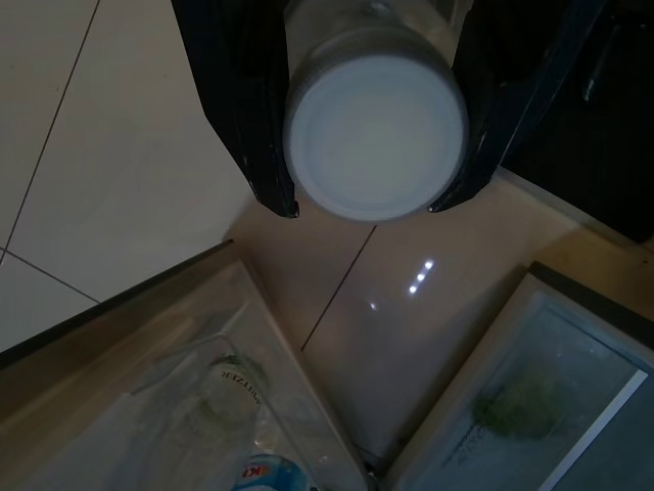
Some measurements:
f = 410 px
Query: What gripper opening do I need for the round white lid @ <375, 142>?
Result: Close to 3.3 cm.
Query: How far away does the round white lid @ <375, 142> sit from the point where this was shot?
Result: Roughly 7.5 cm.
